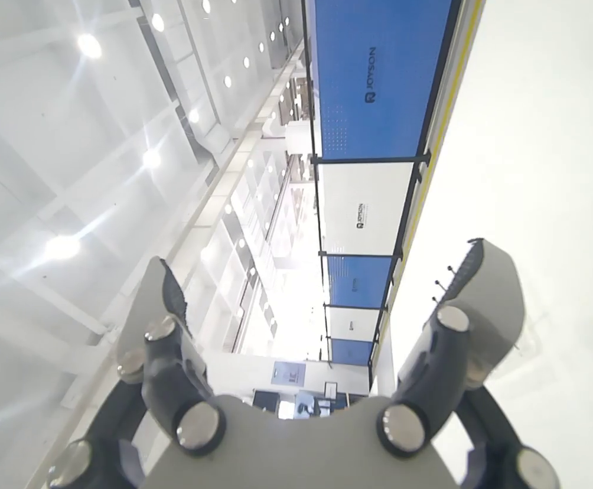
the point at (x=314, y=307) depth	6.9 m
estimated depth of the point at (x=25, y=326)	2.9 m
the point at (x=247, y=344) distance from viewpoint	6.8 m
